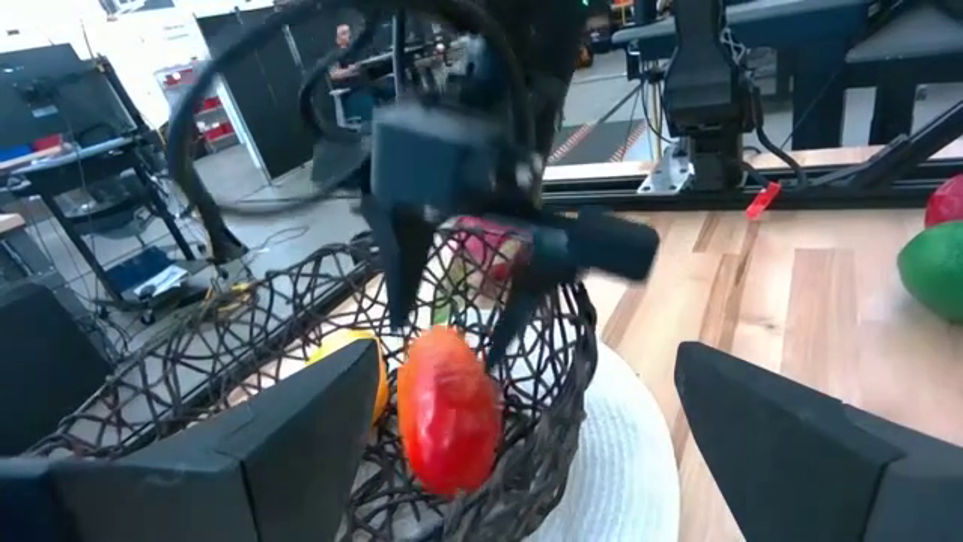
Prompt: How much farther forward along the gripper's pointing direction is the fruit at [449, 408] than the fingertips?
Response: I'd say 12.8 centimetres.

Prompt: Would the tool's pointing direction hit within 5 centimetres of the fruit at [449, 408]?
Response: no

